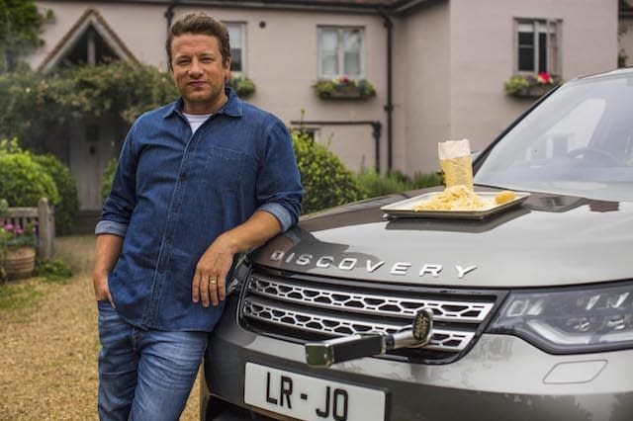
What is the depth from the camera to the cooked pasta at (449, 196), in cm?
239.1
